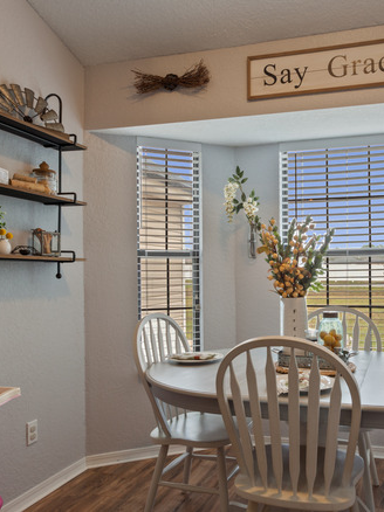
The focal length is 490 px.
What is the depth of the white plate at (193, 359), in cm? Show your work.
Edge pixels: (166, 358), (221, 358)
True span ≈ 27.5 cm
Span in the image = 221 - 166 = 55 px
Depth = focal length · true span / span in the image = 490 · 27.5 / 55 = 245.0 cm
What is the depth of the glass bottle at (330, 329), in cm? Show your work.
Edge pixels: (330, 310), (330, 350)
True span ≈ 18.9 cm
Span in the image = 350 - 310 = 40 px
Depth = focal length · true span / span in the image = 490 · 18.9 / 40 = 231.5 cm
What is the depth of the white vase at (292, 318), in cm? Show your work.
Edge pixels: (293, 297), (294, 337)
True span ≈ 19.1 cm
Span in the image = √((294 - 293)² + (337 - 297)²) = 40 px
Depth = focal length · true span / span in the image = 490 · 19.1 / 40 = 234.0 cm
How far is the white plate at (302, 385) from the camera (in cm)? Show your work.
Edge pixels: (276, 383), (333, 383)
True span ≈ 21.7 cm
Span in the image = 333 - 276 = 57 px
Depth = focal length · true span / span in the image = 490 · 21.7 / 57 = 186.5 cm
